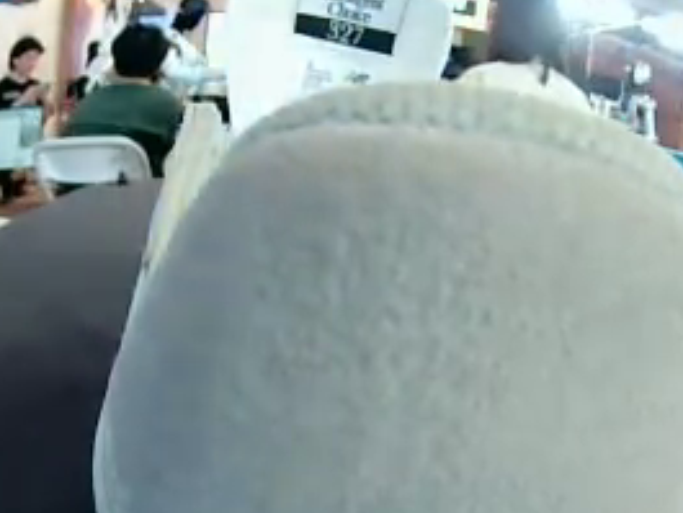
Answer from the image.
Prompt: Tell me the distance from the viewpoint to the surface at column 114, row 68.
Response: Approximately 165.1 cm

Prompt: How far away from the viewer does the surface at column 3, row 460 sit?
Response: Approximately 16.2 cm

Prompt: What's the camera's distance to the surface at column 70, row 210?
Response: Approximately 59.8 cm

